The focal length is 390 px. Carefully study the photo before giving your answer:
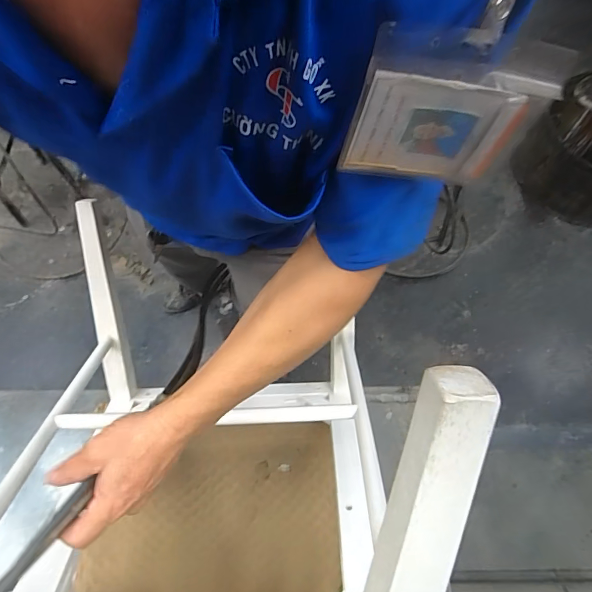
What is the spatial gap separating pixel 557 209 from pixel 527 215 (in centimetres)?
10.2

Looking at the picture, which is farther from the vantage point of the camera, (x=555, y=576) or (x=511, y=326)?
(x=511, y=326)

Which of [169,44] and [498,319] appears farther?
[498,319]

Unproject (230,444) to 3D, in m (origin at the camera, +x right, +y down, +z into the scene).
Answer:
(-0.133, 0.303, 0.801)

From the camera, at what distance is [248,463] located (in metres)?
0.787

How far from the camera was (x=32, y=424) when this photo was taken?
33.17 inches

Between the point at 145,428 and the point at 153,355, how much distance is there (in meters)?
1.043

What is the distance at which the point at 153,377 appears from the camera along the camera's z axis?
129.8cm

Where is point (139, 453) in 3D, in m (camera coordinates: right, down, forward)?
(-0.135, 0.135, 0.338)

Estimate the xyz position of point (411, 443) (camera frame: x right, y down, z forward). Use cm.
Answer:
(6.5, 8.2, 21.9)

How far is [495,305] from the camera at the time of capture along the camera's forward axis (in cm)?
138.5

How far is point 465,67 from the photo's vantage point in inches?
7.58

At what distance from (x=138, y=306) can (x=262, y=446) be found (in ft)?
2.628

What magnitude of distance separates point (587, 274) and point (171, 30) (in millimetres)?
1667

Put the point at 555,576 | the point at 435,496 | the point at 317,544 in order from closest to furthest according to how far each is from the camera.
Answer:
the point at 435,496 < the point at 317,544 < the point at 555,576

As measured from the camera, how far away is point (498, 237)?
1502 mm

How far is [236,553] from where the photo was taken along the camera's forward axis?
713mm

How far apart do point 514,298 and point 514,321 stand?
8.9cm

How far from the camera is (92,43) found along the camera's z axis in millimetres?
204

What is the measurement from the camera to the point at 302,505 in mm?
749

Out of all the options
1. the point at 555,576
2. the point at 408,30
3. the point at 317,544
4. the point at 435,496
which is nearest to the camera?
the point at 408,30

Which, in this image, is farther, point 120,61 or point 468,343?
point 468,343

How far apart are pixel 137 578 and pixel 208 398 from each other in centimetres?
58.5
